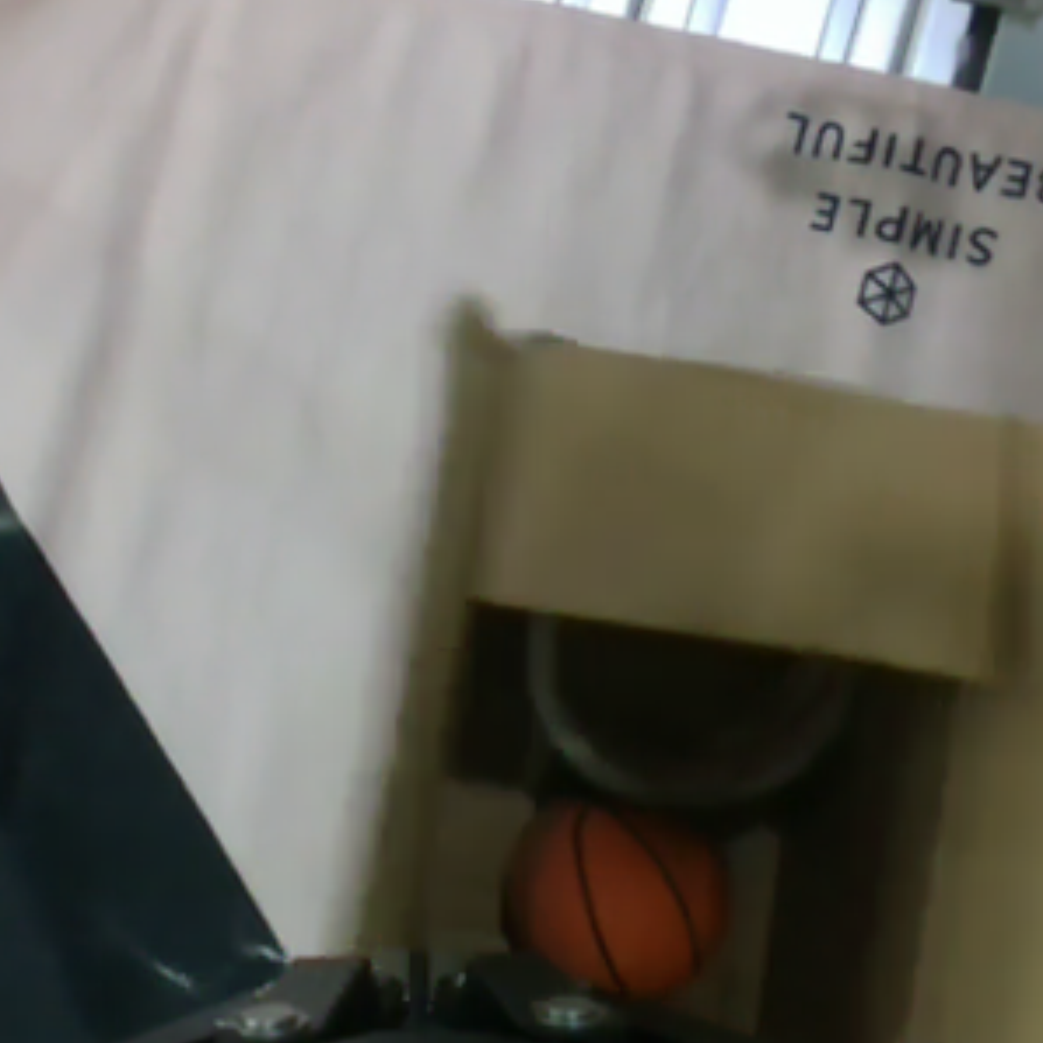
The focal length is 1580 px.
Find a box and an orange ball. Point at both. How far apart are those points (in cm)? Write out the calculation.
Box: pixel (1034, 568), depth ≈ 31.6 cm
Orange ball: pixel (614, 873), depth ≈ 40.5 cm
Difference in the image plane ≈ 10.9 cm
Depth difference = 40.5 − 31.6 = 8.9 cm
Total distance = √(difference in the image plane² + depth difference²) = √(10.9² + 8.9²) = 14.1 cm
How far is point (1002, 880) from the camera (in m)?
0.312
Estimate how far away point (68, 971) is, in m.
0.467
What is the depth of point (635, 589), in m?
0.309
